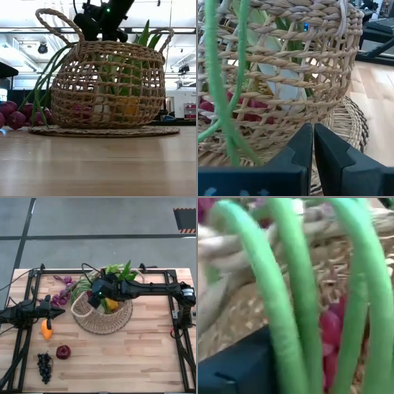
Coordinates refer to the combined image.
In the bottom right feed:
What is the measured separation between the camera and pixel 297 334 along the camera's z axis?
79 millimetres

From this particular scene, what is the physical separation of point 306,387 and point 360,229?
0.047m

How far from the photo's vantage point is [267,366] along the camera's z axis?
0.256ft

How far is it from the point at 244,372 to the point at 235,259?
0.045 m

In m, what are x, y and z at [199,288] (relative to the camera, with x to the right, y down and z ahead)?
(-0.103, -0.009, 0.338)

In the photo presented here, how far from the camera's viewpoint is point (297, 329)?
0.269 ft

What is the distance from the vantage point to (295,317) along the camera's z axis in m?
0.083

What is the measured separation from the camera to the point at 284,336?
7.6cm

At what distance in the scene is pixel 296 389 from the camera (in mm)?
79

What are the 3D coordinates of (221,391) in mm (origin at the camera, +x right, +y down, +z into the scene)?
(-14, 18, 59)

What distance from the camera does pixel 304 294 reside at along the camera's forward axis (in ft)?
0.269

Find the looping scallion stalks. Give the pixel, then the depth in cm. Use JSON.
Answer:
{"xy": [292, 338], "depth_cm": 7.7}

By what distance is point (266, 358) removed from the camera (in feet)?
0.252
